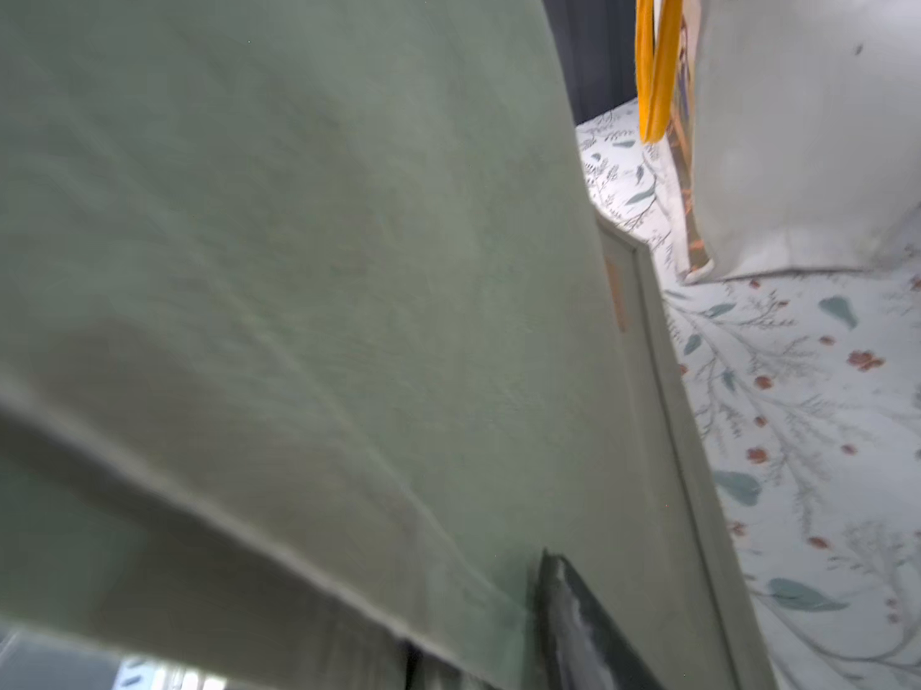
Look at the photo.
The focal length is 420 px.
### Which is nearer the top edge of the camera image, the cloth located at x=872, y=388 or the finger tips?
The cloth located at x=872, y=388.

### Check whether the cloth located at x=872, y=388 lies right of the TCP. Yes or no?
yes

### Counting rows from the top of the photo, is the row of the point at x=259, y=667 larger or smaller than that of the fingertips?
Larger.

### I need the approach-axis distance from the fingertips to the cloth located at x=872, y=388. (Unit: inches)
Approximately 7 inches.

